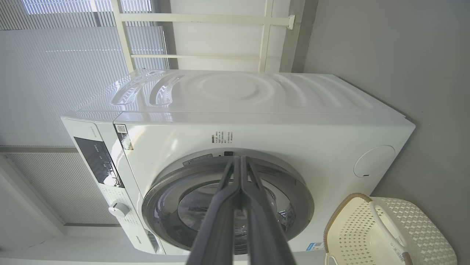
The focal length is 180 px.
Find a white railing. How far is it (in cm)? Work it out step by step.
Position in the image: (266, 20)
Edges: (118, 36), (268, 36)
Size in pixels = 268 - 118 = 150 px
True size ~ 75.4 cm
Depth = focal length * true size / size in pixels = 180 * 75.4 / 150 = 90.5 cm
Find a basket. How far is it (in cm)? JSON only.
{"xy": [371, 244], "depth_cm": 50.8}
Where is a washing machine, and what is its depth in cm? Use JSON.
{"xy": [159, 131], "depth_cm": 35.3}
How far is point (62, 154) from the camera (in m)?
1.26
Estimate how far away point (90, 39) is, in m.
0.92
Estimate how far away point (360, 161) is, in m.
0.41
